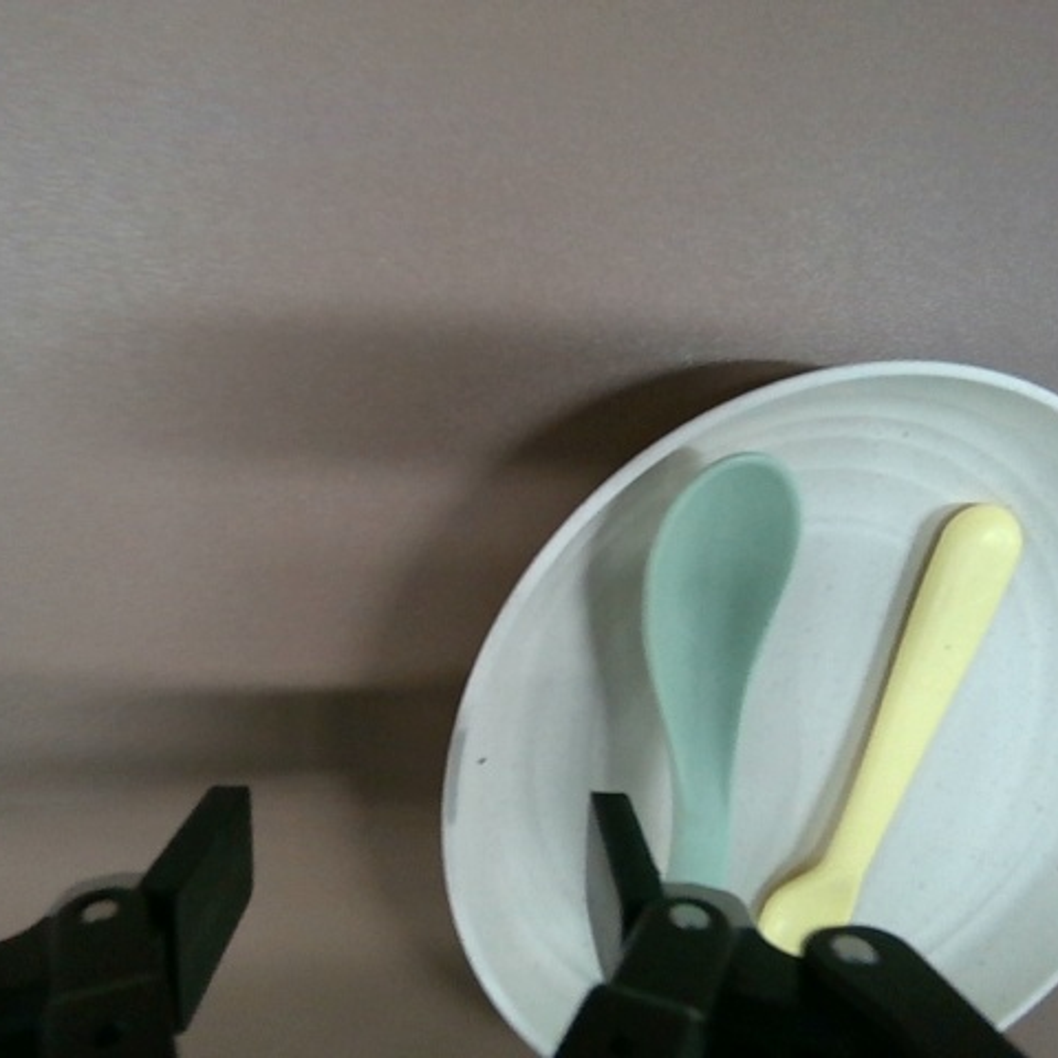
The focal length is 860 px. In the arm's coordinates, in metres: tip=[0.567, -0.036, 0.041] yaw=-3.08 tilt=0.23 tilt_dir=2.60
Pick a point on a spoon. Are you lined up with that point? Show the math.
Spoon: at (713, 640)
Spot straight below the gripper: (394, 757)
Offset right in the image ≈ 0.074 m
Offset up in the image ≈ 0.029 m
Image right, in the arm's axes = (cos(yaw), sin(yaw)) = (cos(-3.08), sin(-3.08)) = (-0.998, -0.062)
Image up, in the arm's axes = (-sin(yaw), cos(yaw)) = (0.062, -0.998)
Move = offset right × image right + offset up × image up = 0.074 × (-0.998, -0.062) + 0.029 × (0.062, -0.998) = (-0.072, -0.034) m
Goal = tip + move = (0.567, -0.036) + (-0.072, -0.034) = (0.495, -0.070) m
Distance to move = √((-0.072)² + (-0.034)²) = 0.080 m
Lined up (within 0.02 m)? 0.080 ≥ 0.02, so no
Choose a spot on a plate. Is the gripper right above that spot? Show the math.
Plate: at (532, 772)
Spot straight below the gripper: (394, 757)
Offset right in the image ≈ 0.034 m
Offset up in the image ≈ -0.006 m
Image right, in the arm's axes = (cos(yaw), sin(yaw)) = (cos(-3.08), sin(-3.08)) = (-0.998, -0.062)
Image up, in the arm's axes = (-sin(yaw), cos(yaw)) = (0.062, -0.998)
Move = offset right × image right + offset up × image up = 0.034 × (-0.998, -0.062) + (-0.006) × (0.062, -0.998) = (-0.034, 0.004) m
Goal = tip + move = (0.567, -0.036) + (-0.034, 0.004) = (0.533, -0.032) m
Distance to move = √((-0.034)² + 0.004²) = 0.034 m
Lined up (within 0.02 m)? 0.034 ≥ 0.02, so no
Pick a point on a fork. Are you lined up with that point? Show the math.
Fork: at (907, 717)
Spot straight below the gripper: (394, 757)
Offset right in the image ≈ 0.132 m
Offset up in the image ≈ 0.001 m
Image right, in the arm's axes = (cos(yaw), sin(yaw)) = (cos(-3.08), sin(-3.08)) = (-0.998, -0.062)
Image up, in the arm's axes = (-sin(yaw), cos(yaw)) = (0.062, -0.998)
Move = offset right × image right + offset up × image up = 0.132 × (-0.998, -0.062) + 0.001 × (0.062, -0.998) = (-0.132, -0.009) m
Goal = tip + move = (0.567, -0.036) + (-0.132, -0.009) = (0.435, -0.045) m
Distance to move = √((-0.132)² + (-0.009)²) = 0.132 m
Lined up (within 0.02 m)? 0.132 ≥ 0.02, so no
